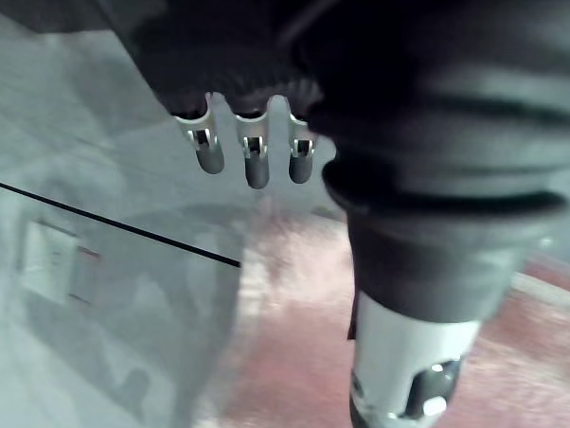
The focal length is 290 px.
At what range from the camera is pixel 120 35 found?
76 millimetres

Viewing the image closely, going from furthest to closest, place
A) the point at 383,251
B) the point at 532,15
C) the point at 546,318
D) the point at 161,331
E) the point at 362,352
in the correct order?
1. the point at 161,331
2. the point at 546,318
3. the point at 362,352
4. the point at 383,251
5. the point at 532,15

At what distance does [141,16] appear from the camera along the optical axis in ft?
0.217

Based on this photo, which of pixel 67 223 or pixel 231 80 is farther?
pixel 67 223

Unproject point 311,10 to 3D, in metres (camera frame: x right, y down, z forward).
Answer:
(0.005, -0.038, 0.055)

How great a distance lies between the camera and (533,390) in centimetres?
12.4

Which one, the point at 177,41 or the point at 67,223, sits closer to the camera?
the point at 177,41

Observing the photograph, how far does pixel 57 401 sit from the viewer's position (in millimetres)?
279

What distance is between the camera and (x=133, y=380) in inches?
9.93

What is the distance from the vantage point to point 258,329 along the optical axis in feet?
0.564

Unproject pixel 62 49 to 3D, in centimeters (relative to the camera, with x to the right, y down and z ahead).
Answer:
(-22.6, -16.7, 29.7)

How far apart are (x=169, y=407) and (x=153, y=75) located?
261 millimetres

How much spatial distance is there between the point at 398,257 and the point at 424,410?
5.6cm

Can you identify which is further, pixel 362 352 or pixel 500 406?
pixel 500 406

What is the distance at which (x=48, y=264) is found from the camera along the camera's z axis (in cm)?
29.1

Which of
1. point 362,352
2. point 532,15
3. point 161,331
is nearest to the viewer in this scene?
point 532,15

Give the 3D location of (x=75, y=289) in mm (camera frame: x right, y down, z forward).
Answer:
(-202, 73, 279)

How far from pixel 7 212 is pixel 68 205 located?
9.2 centimetres

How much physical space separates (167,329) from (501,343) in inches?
9.18

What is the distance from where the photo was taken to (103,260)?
10.62 inches

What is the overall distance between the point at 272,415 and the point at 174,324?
0.385 feet

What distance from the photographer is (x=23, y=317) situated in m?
0.300

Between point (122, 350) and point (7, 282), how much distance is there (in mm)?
170
